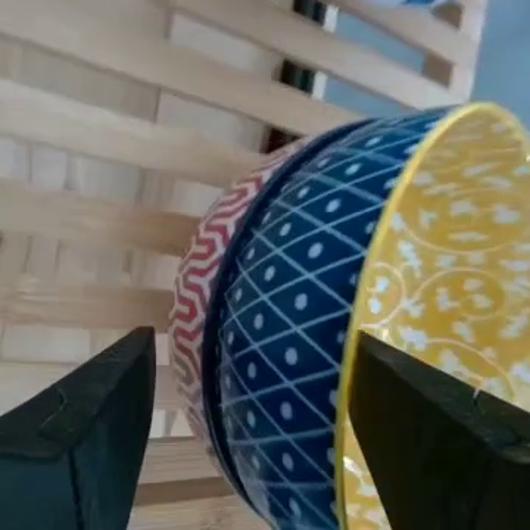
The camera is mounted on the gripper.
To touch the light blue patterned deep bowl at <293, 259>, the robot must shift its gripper 0.7 cm right, 2.3 cm up and 0.4 cm back.
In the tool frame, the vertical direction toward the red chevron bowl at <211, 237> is up.
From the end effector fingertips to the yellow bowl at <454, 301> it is 9.5 cm.
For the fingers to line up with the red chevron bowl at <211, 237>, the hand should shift 0.9 cm left.
